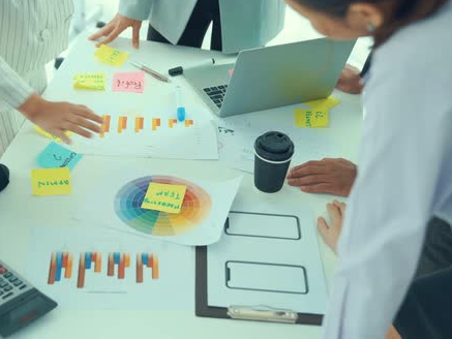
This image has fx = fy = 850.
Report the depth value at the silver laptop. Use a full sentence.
From the lens, the silver laptop is about 1.83 meters away.

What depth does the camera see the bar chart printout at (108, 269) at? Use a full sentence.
From the lens, the bar chart printout at (108, 269) is about 1.50 meters away.

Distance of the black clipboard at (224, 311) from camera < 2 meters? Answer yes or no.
Yes.

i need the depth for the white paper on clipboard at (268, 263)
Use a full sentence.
Measured from the camera, the white paper on clipboard at (268, 263) is 1.52 meters away.

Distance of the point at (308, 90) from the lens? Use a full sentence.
Seen from the camera, the point at (308, 90) lies at a depth of 1.95 meters.

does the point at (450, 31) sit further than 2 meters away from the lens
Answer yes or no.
No.

